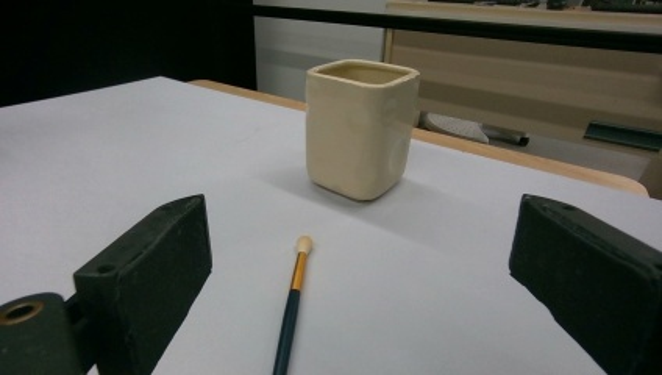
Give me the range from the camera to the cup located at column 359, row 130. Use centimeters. 26.7 cm
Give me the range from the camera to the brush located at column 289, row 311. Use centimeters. 19.8 cm
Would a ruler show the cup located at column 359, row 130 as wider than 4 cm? Yes
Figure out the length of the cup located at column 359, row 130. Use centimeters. 13.4 cm
